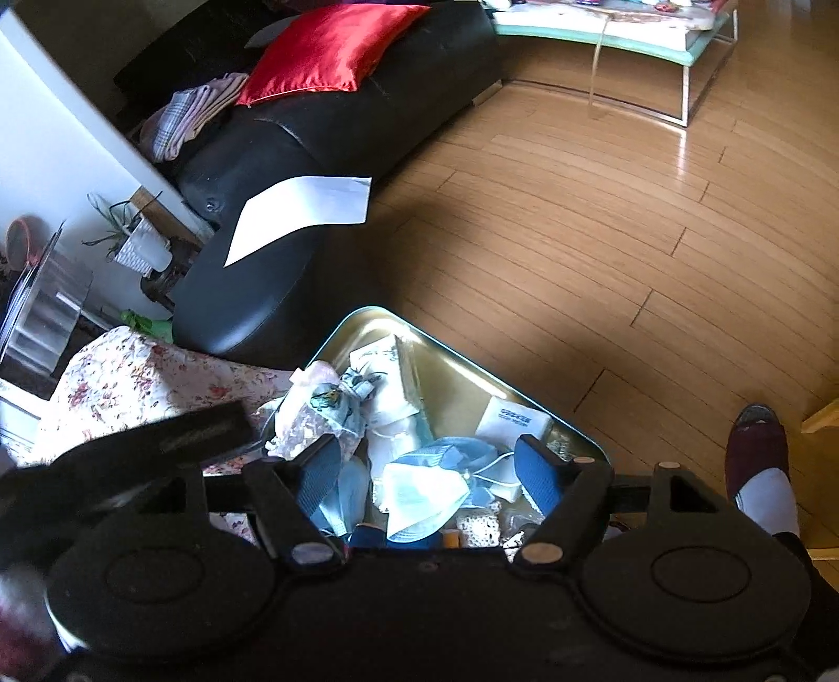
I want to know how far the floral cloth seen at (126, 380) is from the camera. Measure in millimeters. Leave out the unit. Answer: 411
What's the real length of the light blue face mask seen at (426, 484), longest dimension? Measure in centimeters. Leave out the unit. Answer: 8.5
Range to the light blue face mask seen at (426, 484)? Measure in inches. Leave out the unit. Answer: 9.7
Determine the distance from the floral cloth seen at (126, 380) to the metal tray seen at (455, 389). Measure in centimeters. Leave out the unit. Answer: 43.7
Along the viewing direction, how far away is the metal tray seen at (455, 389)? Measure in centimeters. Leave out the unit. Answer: 34.0
